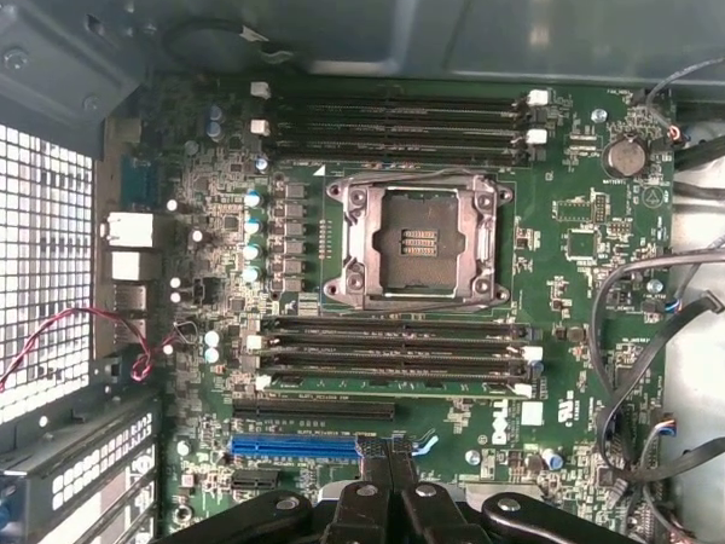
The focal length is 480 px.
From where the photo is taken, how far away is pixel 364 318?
0.270 m

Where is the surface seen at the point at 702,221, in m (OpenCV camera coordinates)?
(0.207, -0.030, 0.285)

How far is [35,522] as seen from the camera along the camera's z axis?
0.168 meters

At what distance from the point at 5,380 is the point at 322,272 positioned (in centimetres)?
15.2

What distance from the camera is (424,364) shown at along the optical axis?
0.884ft

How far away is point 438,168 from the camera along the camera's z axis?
0.268 meters

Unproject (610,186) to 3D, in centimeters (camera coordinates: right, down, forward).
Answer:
(14.2, -4.9, 27.0)

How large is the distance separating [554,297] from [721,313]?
0.109 metres

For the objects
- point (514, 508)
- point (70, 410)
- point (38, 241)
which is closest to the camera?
point (514, 508)

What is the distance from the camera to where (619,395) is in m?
0.250

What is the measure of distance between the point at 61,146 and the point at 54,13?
6.4 cm

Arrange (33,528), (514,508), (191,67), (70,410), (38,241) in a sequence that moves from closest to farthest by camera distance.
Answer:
(514,508)
(33,528)
(38,241)
(70,410)
(191,67)

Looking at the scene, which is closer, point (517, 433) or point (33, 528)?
point (33, 528)

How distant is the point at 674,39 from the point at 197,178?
0.823ft

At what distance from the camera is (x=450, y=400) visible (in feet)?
0.894

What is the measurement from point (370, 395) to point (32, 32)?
222 millimetres

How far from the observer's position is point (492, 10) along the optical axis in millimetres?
197

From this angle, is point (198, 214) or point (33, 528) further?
point (198, 214)

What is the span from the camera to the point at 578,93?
269 millimetres

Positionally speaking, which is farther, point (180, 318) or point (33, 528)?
point (180, 318)

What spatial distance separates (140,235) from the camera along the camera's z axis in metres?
0.243

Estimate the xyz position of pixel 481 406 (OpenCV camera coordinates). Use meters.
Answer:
(0.068, 0.078, 0.273)

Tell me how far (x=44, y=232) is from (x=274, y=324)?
11.8cm
